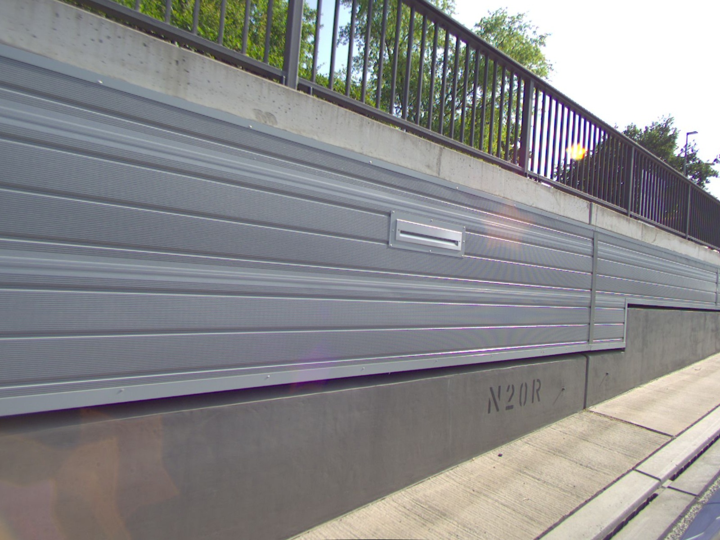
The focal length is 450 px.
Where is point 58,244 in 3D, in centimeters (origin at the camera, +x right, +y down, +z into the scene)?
(-113, -9, 171)

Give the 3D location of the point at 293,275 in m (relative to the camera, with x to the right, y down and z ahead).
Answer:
(-0.35, 0.03, 2.37)

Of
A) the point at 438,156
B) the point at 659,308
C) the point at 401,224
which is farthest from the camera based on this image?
the point at 659,308

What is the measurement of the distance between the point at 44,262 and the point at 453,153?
2496 millimetres

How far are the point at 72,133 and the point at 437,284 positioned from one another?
2.17 metres

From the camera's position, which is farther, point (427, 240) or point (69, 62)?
point (427, 240)

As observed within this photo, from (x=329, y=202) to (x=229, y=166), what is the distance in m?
0.58

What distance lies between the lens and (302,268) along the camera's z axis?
7.85 ft

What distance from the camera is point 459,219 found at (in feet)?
10.5

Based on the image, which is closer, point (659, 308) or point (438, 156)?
point (438, 156)

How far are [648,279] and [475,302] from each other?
3534mm

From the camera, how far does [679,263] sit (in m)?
6.23

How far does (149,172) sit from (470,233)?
7.13ft

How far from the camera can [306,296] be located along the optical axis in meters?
2.41

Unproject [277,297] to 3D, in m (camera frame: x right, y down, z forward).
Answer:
(-0.42, 0.13, 2.30)

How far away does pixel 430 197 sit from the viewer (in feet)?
9.78

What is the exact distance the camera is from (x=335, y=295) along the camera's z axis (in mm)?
2511

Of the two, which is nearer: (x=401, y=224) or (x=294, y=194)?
(x=294, y=194)

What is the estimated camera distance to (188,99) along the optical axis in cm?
198

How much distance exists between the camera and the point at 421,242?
2946 millimetres

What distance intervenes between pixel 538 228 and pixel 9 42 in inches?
142

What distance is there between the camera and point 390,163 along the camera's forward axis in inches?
109

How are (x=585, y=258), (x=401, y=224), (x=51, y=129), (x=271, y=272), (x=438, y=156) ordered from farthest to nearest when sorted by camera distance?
(x=585, y=258) > (x=438, y=156) > (x=401, y=224) > (x=271, y=272) > (x=51, y=129)
